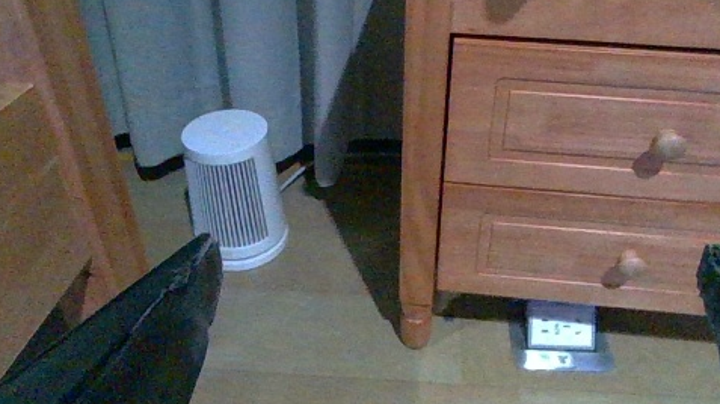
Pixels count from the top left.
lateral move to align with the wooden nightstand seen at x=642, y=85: right 18.1 cm
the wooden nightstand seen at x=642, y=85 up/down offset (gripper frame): down 13.7 cm
